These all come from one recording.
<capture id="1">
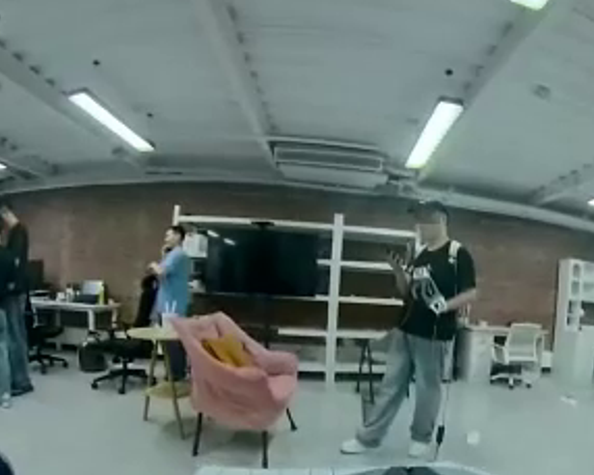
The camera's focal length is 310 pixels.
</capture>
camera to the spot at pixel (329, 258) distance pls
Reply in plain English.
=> From where the picture was taken, the spot at pixel (329, 258) is about 3.81 metres away.
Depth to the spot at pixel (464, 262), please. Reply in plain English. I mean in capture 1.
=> From the lens, the spot at pixel (464, 262) is about 1.65 metres away.
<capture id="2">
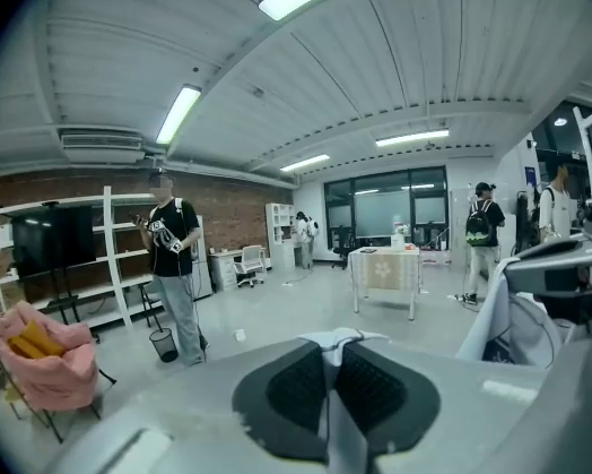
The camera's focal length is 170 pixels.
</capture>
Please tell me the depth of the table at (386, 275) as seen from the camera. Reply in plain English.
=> The camera sees the table at (386, 275) at a depth of 1.61 metres.
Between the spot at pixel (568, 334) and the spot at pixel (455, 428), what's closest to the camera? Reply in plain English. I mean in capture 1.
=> Of the spot at pixel (455, 428) and the spot at pixel (568, 334), the one nearer the lens is the spot at pixel (455, 428).
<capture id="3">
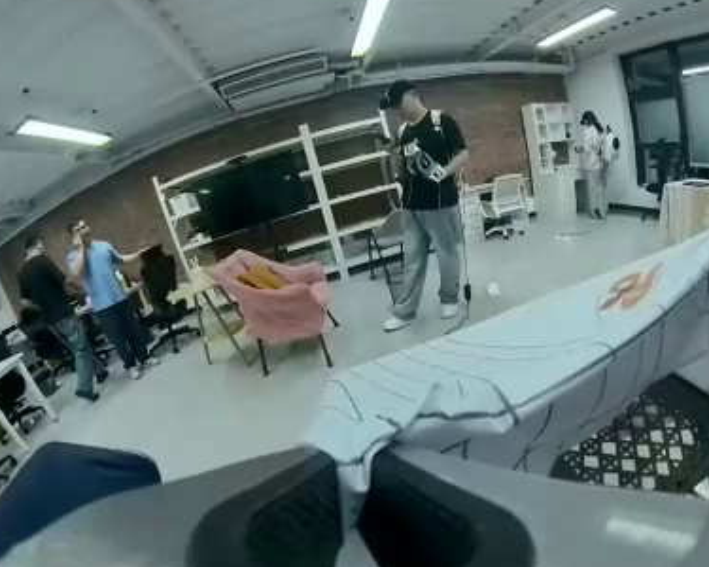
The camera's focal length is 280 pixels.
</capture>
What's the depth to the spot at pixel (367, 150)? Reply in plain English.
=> The range from the camera to the spot at pixel (367, 150) is 3.73 metres.
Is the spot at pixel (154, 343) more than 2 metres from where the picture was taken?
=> Yes
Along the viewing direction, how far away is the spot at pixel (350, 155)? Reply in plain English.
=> Looking through the camera, the spot at pixel (350, 155) is about 3.73 metres away.
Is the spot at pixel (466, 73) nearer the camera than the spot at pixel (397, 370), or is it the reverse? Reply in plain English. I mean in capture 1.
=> Of the spot at pixel (466, 73) and the spot at pixel (397, 370), the shallower in depth is the spot at pixel (397, 370).
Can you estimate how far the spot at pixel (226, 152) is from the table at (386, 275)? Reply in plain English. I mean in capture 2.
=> The real-world distance between the table at (386, 275) and the spot at pixel (226, 152) is approximately 3.65 metres.
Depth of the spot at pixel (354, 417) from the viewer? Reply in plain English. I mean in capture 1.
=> Along the camera's viewing axis, the spot at pixel (354, 417) is 2.30 metres out.
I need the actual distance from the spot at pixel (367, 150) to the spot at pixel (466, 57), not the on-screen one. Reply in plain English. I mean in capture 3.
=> The direct distance between the spot at pixel (367, 150) and the spot at pixel (466, 57) works out to 2.20 metres.
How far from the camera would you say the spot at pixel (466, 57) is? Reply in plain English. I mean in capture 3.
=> The camera sees the spot at pixel (466, 57) at a depth of 3.56 metres.
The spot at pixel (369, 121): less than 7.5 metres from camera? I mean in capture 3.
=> Yes
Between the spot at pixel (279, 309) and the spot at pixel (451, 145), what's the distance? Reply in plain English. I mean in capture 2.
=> Going straight from the spot at pixel (279, 309) to the spot at pixel (451, 145) covers 4.62 metres.
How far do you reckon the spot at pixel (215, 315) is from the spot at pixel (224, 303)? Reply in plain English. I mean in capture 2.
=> Between the spot at pixel (215, 315) and the spot at pixel (224, 303), the distance is 0.40 metres.
